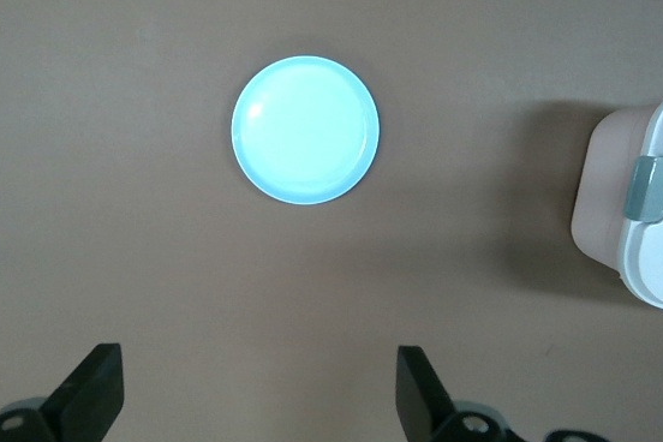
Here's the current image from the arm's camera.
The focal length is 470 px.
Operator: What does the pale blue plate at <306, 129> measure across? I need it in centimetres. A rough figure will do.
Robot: 19 centimetres
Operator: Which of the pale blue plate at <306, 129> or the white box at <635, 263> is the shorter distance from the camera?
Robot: the white box
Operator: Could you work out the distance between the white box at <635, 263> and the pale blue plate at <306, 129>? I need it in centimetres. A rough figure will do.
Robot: 39 centimetres
